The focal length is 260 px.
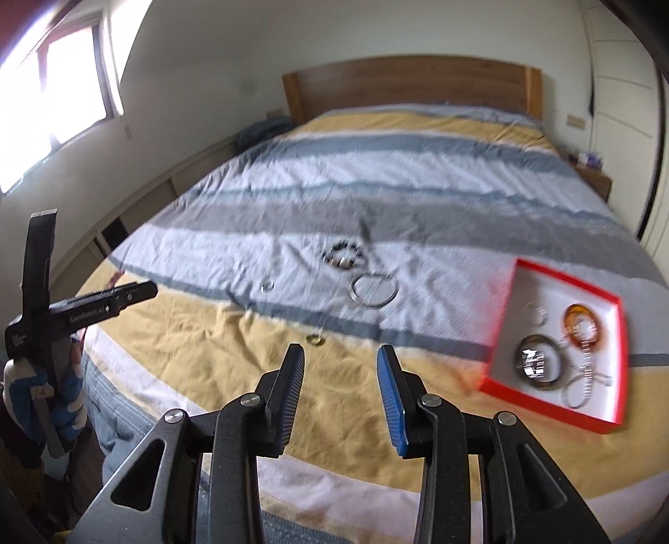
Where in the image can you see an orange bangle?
[580,327]

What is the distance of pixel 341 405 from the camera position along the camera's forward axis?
252mm

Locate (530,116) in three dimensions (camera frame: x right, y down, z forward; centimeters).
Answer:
(113.3, -100.1, 97.0)

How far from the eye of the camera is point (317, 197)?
626 mm

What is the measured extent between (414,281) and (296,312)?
0.177m

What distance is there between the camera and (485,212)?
1.537 feet

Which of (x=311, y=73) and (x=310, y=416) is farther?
(x=311, y=73)

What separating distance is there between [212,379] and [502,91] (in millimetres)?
1958

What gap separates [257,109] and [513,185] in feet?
6.780

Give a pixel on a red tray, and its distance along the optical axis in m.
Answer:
(505,319), 0.288 m

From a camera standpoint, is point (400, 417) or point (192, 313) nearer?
point (400, 417)

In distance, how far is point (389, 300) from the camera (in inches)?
13.96

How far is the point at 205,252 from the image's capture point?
1.756ft

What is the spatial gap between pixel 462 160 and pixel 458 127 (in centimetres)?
54.2

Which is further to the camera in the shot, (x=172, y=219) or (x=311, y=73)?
(x=311, y=73)

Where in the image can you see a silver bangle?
(374, 290)

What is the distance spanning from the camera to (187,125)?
51.36 inches

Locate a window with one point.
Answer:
(54, 84)

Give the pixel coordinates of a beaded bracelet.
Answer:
(344, 255)

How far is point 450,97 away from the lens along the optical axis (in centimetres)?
122.2

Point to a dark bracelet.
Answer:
[537, 361]

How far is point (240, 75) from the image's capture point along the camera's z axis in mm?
1494

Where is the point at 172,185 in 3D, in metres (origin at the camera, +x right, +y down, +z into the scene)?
(-1.112, -0.662, 1.364)
